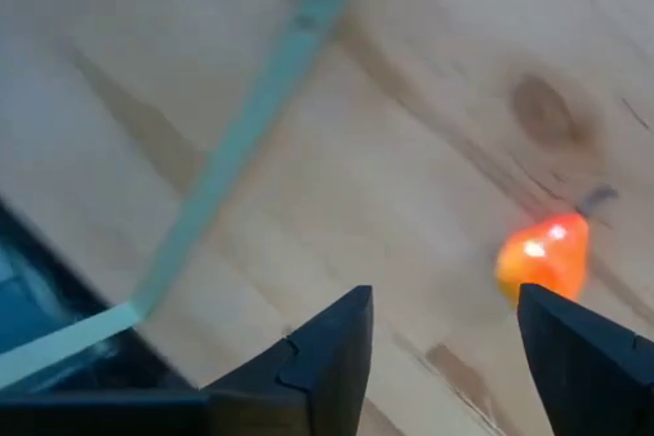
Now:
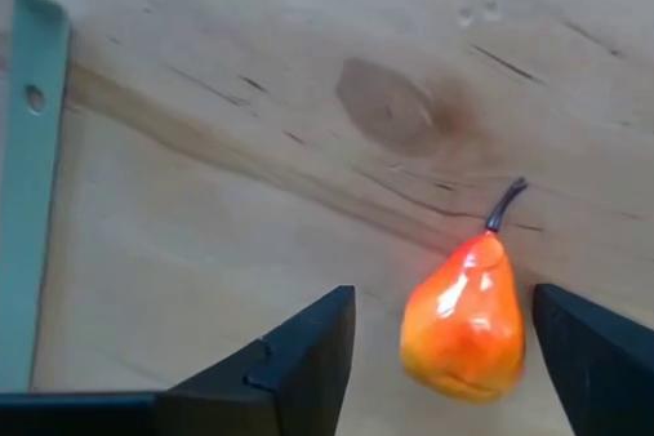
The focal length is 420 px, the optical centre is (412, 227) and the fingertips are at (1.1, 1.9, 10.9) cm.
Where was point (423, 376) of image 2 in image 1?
[510, 286]
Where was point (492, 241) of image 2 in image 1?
[578, 221]
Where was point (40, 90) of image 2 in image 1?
[315, 20]
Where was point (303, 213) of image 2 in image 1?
[452, 163]
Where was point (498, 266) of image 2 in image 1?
[578, 237]
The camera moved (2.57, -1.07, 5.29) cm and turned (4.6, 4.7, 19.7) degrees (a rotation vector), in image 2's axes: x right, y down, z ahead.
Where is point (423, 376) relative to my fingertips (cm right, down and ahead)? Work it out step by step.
Match in image 1: (510, 286)
Lens distortion: small
Corrected for the turn = (510, 286) rotated by (-4.6, -4.7, -19.7) degrees = (495, 288)
Parallax in y = 288 - 376 = -88 px
Pixels from centre = 288 - 227 = 61 px
Depth = (focal length · move down - pixels from centre · move ahead) / parallax = (420 · (-1.07) - 61 · 5.29) / (-88) = (-449.4 - 322.69) / (-88) = -772.09 / (-88) = 8.8 cm
Right of the camera = (x - centre x) · depth / focal length = (423 - 412) · 8.8 / 420 = 0.2 cm
Down from the camera = (y - centre y) · depth / focal length = (376 - 227) · 8.8 / 420 = 3.1 cm
From the fingertips = (right, down, depth) - fingertips = (0.2, 3.1, 8.8) - (1.1, 1.9, 10.9) = (-0.9, 1.2, -2.1) cm
Would the fingertips close on that exact spot? yes
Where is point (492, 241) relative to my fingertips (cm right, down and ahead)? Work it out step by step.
Match in image 1: (578, 221)
Lens distortion: small
Corrected for the turn = (578, 221) rotated by (-4.6, -4.7, -19.7) degrees = (534, 206)
Parallax in x = 534 - 492 = 42 px
Pixels from centre = 534 - 412 = 122 px
Depth = (focal length · move right - pixels from centre · move ahead) / parallax = (420 · 2.57 - 122 · 5.29) / 42 = (1079.4 - 645.38) / 42 = 434.02 / 42 = 10.3 cm
Right of the camera = (x - centre x) · depth / focal length = (492 - 412) · 10.3 / 420 = 2.0 cm
Down from the camera = (y - centre y) · depth / focal length = (241 - 227) · 10.3 / 420 = 0.3 cm
From the fingertips = (right, down, depth) - fingertips = (2.0, 0.3, 10.3) - (1.1, 1.9, 10.9) = (0.9, -1.6, -0.6) cm
Would the fingertips close on that exact spot? maybe
